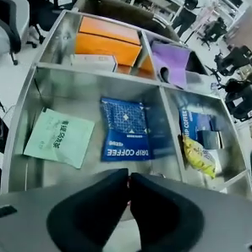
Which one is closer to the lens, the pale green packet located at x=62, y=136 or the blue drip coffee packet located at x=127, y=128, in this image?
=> Looks like the pale green packet.
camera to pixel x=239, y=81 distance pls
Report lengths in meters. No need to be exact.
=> Estimated at 1.52 m.
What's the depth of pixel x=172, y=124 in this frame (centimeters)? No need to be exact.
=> About 20 cm.
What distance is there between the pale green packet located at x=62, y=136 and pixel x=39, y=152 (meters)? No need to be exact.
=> Somewhere around 0.04 m.
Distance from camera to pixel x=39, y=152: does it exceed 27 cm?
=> No.
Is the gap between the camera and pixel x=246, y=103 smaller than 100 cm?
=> No.
